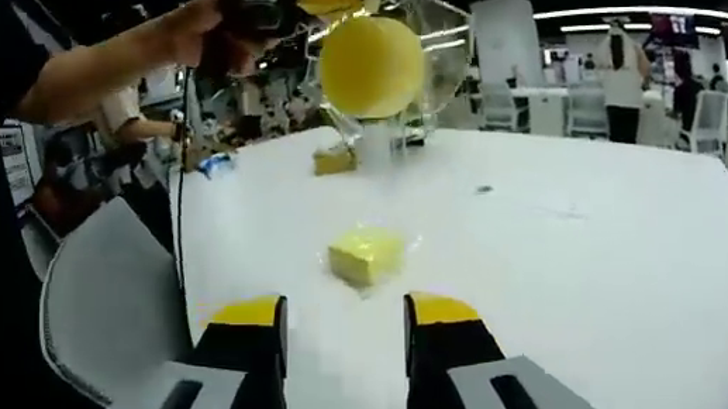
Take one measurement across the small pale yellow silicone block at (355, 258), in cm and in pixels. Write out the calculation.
Actual size ~ 10.4 cm
Edges: (328, 258), (403, 258)
Size in the image = 403 - 328 = 75 px
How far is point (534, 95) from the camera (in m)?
2.577
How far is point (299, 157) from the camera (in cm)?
126.8
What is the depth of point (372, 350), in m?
0.255
